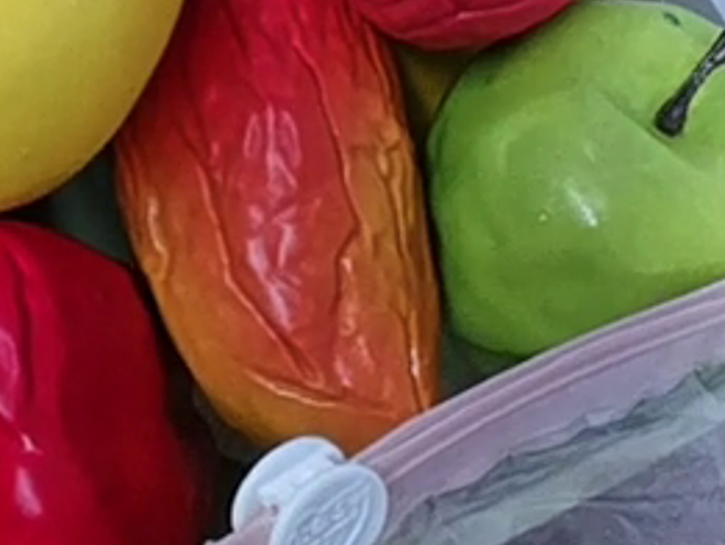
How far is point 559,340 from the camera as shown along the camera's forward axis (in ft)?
0.498

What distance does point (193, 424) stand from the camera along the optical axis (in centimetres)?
15.2

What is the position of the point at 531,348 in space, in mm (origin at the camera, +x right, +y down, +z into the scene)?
(28, 13, 156)

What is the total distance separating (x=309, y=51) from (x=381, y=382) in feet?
0.172

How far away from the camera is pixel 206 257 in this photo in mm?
146

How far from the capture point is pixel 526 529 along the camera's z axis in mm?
137

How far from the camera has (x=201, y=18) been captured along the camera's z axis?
0.148 metres

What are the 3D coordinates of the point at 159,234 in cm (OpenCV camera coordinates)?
(-3.2, -0.6, 15.0)

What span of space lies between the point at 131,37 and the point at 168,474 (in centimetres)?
6.4

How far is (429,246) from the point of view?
0.166 m

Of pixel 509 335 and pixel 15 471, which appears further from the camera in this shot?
pixel 509 335

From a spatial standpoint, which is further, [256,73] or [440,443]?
[256,73]

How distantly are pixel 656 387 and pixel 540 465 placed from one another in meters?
0.020

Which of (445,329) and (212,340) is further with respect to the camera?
(445,329)

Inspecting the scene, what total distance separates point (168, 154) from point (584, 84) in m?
0.069

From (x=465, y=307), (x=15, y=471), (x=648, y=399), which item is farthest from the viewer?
(x=465, y=307)

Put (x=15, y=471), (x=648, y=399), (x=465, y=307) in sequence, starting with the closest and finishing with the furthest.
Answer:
(x=15, y=471), (x=648, y=399), (x=465, y=307)

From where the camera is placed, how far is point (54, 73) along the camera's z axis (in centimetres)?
11.2

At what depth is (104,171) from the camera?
158mm

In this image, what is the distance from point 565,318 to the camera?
150 mm

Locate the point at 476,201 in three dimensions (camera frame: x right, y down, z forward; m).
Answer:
(0.019, -0.011, 0.154)

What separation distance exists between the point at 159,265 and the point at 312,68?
0.131 ft

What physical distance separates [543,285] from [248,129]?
0.052 meters
